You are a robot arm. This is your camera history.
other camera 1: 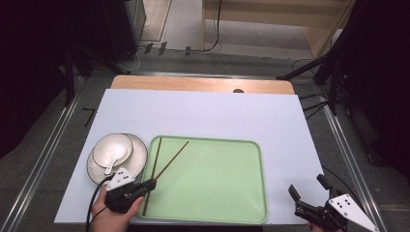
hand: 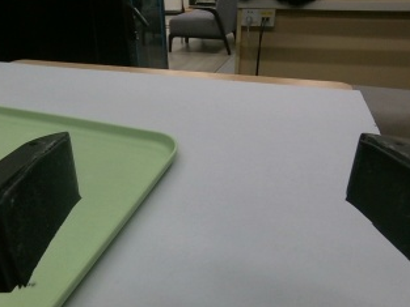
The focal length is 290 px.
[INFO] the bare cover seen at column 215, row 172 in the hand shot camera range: 10.6 inches
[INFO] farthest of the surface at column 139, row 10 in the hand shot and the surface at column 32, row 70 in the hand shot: The surface at column 139, row 10 in the hand shot
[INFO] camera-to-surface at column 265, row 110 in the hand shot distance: 15.3 inches
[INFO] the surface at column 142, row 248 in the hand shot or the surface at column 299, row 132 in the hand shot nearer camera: The surface at column 142, row 248 in the hand shot
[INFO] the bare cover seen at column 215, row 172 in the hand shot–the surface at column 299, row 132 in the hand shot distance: 4.9 inches
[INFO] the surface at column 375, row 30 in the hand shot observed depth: 47.5 inches
